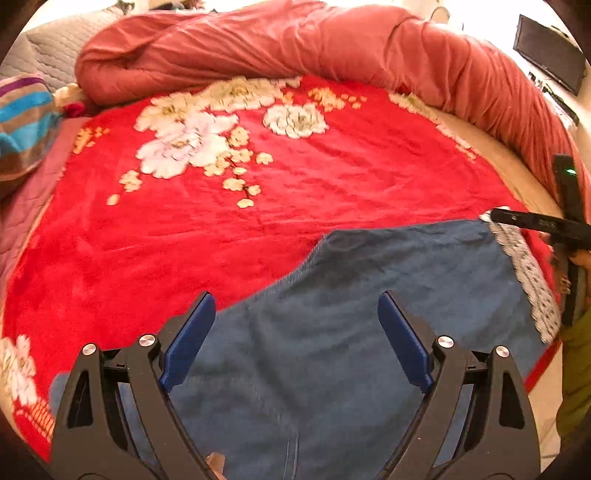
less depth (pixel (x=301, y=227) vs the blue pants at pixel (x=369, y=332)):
the blue pants at pixel (x=369, y=332)
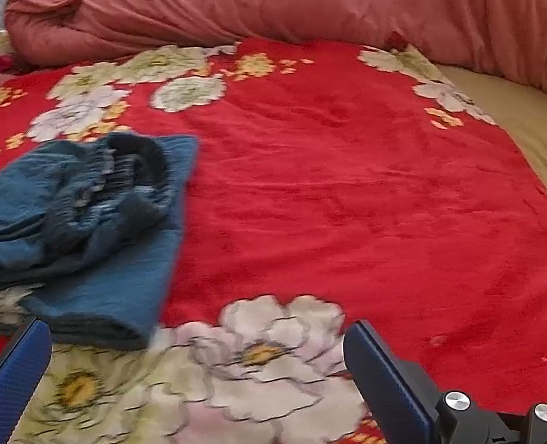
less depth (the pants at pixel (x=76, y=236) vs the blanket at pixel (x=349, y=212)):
the pants
